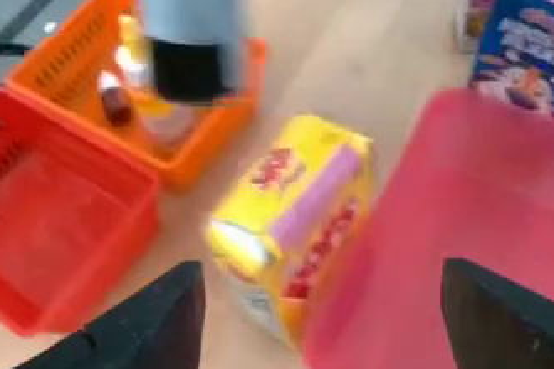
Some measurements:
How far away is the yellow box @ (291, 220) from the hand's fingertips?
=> Close to 10.6 cm.
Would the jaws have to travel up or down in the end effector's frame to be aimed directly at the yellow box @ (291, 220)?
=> Shift down.
